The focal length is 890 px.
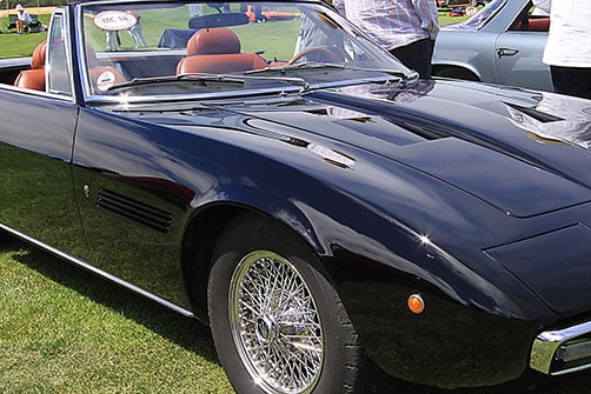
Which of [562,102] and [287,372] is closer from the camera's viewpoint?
[287,372]

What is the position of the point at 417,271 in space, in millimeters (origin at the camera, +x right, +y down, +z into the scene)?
(305, 186, 2229)

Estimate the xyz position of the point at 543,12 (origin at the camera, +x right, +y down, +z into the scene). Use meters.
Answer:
(1.48, -1.11, 5.22)

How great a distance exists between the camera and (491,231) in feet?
7.57

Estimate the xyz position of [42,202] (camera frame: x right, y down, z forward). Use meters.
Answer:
(-1.02, 0.02, 3.80)

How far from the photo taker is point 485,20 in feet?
21.4

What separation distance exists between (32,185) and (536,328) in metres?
2.42

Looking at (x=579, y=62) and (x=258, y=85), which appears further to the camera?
(x=579, y=62)

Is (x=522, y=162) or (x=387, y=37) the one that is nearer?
(x=522, y=162)

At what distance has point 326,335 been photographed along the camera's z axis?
2.52 meters

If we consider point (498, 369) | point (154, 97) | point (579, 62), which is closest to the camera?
point (498, 369)

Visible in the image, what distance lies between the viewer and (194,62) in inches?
150

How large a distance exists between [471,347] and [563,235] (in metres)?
0.42

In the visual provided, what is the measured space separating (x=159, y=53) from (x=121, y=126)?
0.67 m

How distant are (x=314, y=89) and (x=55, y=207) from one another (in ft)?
3.70

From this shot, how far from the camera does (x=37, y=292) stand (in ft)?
14.0

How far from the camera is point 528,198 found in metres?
2.50

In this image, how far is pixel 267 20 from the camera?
407 cm

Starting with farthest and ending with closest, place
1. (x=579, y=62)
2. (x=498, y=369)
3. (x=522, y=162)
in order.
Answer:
(x=579, y=62) → (x=522, y=162) → (x=498, y=369)

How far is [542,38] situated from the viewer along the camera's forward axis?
609 centimetres

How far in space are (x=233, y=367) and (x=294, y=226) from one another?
0.70m

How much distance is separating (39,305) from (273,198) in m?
1.89

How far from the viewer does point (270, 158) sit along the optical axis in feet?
8.91
